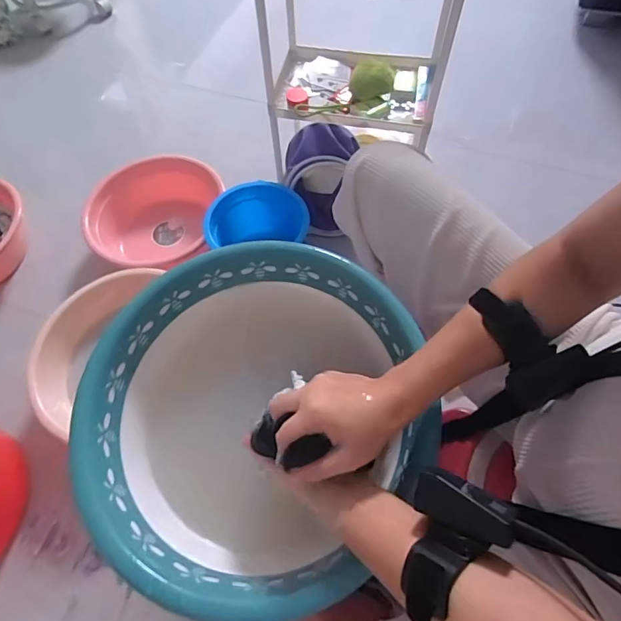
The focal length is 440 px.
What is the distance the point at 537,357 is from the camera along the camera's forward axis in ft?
1.26

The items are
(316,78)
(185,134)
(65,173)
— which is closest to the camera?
(316,78)

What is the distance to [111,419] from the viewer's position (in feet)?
1.61

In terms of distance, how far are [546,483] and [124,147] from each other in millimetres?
1950

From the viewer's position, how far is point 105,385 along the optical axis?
1.625ft

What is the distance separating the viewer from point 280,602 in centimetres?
39.0

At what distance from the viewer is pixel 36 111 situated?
5.264 ft

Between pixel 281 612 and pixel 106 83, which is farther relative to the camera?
pixel 106 83

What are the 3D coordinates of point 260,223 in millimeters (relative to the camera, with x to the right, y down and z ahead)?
(-113, -197, 965)

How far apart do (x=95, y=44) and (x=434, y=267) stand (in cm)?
167.0

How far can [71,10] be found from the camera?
1.42 meters

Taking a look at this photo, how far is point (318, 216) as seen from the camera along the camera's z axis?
3.240ft

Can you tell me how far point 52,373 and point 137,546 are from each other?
0.46 meters

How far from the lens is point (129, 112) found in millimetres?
1721

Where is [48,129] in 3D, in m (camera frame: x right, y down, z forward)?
(-1.037, -0.721, 1.663)

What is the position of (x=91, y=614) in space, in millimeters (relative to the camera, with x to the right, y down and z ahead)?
(-341, 467, 733)

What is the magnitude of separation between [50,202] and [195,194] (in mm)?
1132

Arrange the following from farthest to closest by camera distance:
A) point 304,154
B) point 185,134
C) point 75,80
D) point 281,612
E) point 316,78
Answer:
point 75,80
point 185,134
point 304,154
point 316,78
point 281,612

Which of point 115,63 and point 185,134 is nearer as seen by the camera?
point 185,134

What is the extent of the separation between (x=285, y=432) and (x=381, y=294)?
20.1 cm

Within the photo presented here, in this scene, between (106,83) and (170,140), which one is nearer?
(170,140)

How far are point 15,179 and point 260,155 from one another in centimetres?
104.5

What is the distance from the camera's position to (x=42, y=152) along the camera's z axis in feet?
5.58
